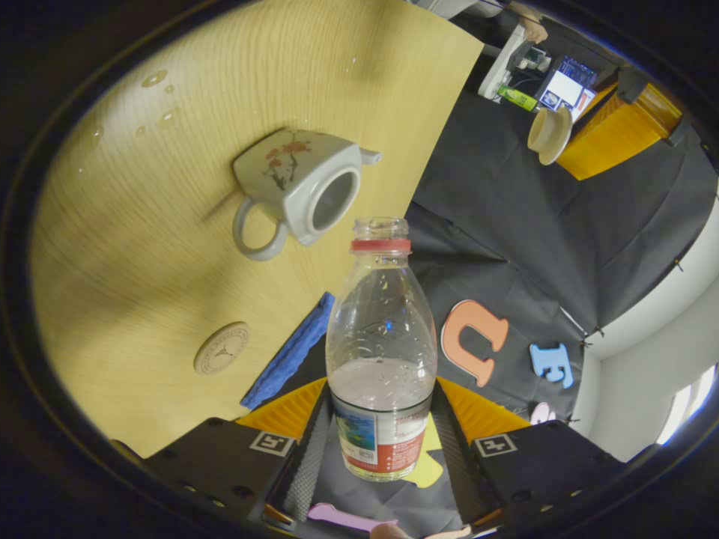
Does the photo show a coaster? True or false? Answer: True.
